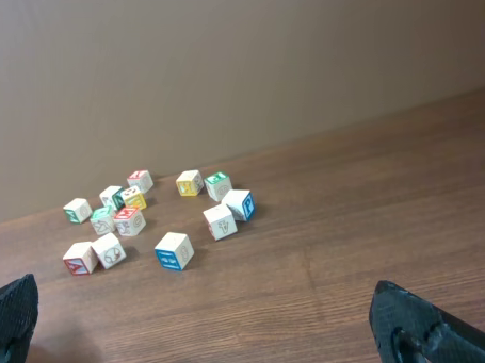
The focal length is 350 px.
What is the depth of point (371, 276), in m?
0.311
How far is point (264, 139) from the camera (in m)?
0.621
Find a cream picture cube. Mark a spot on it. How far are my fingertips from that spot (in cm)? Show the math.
Where the fingertips would meet: at (203, 297), depth ≈ 9.5 cm
Cream picture cube: at (173, 247), depth ≈ 38.9 cm
Forward = object depth - fingertip depth = 38.9 - 9.5 = 29.4 cm
Right of the fingertips ≈ -3.5 cm
Down from the fingertips ≈ 5.2 cm
Distance = √(forward² + right² + down²) = √(29.4² + (-3.5)² + 5.2²) = 30.1 cm
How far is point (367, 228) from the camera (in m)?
0.367
